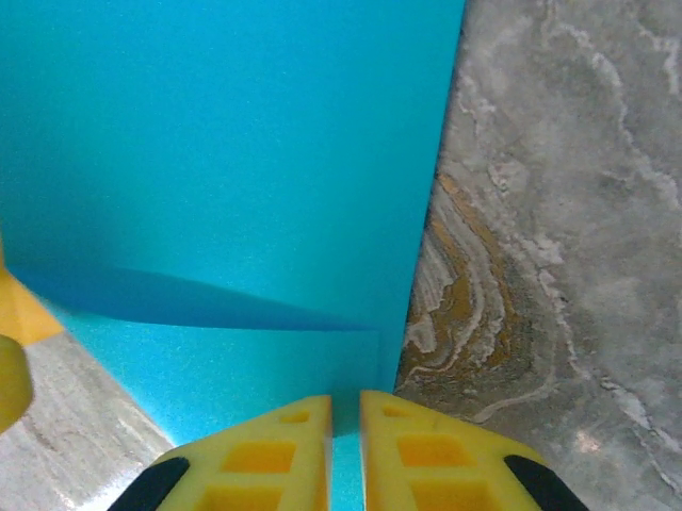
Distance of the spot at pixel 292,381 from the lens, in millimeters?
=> It's 105 mm away.
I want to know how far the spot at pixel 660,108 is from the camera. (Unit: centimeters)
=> 6.5 cm.
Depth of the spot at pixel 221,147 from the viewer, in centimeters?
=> Around 9.8 cm.
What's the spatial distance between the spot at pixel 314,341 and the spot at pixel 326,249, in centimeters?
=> roughly 2.3 cm
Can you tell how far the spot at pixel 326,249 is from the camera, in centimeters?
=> Around 9.4 cm.
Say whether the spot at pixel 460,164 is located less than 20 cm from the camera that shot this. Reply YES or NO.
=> YES
